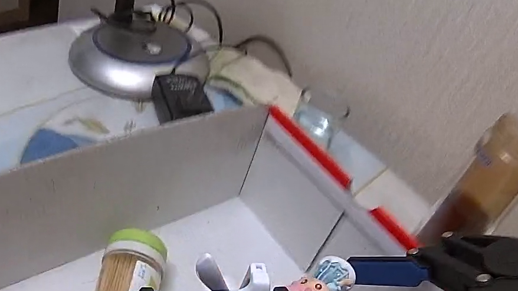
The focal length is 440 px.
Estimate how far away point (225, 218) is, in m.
0.402
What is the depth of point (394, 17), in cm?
50.4
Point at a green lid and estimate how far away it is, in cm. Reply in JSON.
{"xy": [130, 234], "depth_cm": 30.8}
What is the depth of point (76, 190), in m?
0.284
